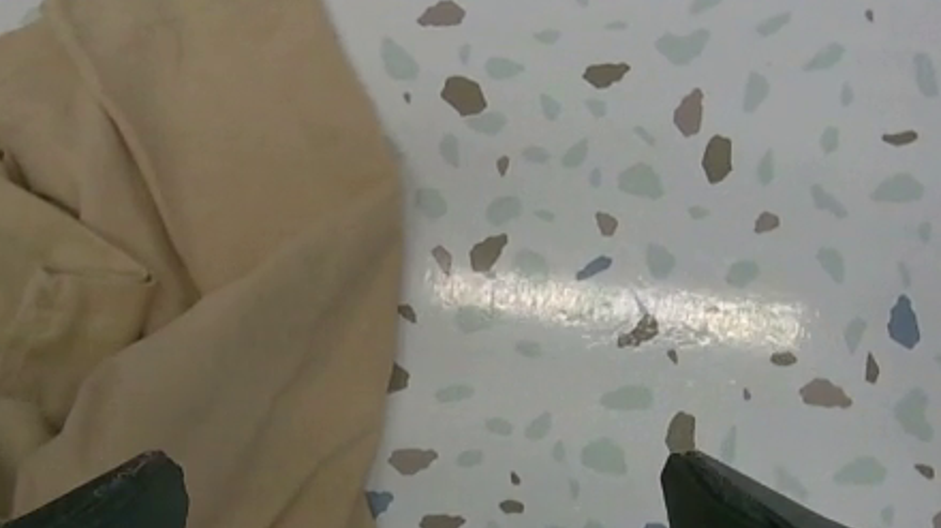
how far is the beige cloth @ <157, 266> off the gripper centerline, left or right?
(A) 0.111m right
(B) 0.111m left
(B) 0.111m left
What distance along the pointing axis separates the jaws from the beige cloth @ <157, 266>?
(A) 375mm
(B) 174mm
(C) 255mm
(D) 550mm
(B) 174mm
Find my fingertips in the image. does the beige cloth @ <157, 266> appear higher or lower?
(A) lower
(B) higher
(B) higher
